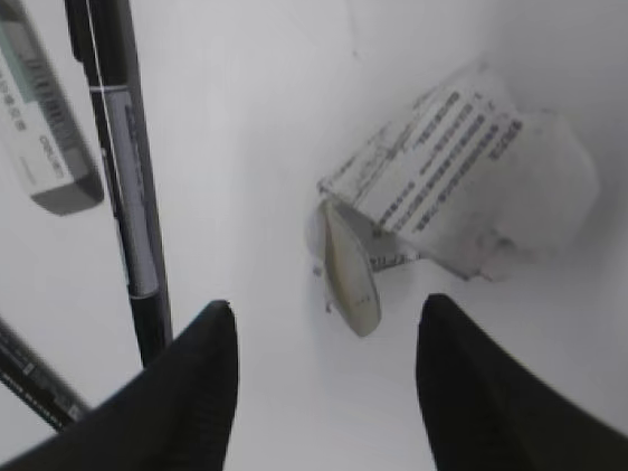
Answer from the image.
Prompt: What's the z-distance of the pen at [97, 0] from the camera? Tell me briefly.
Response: 13.9 cm from the camera.

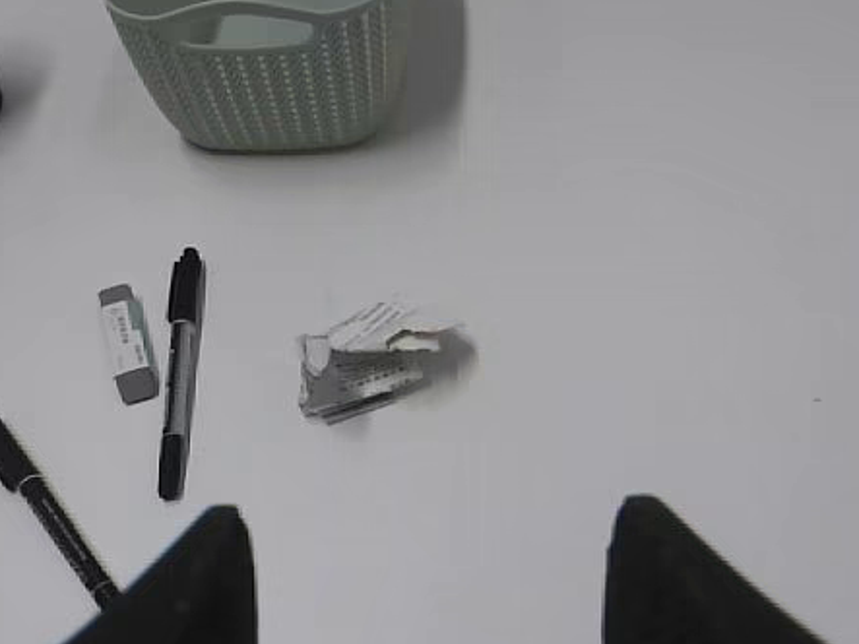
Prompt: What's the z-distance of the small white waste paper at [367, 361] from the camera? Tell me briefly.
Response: 41.2 cm from the camera.

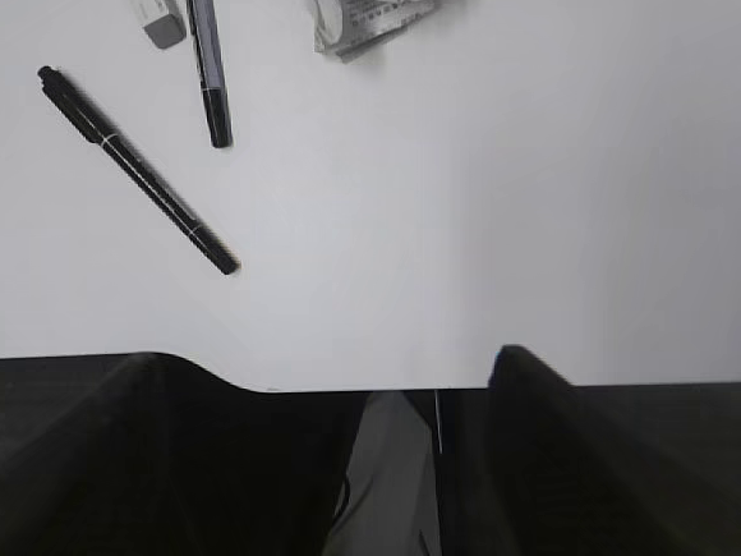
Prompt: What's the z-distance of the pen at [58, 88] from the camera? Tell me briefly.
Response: 30.9 cm from the camera.

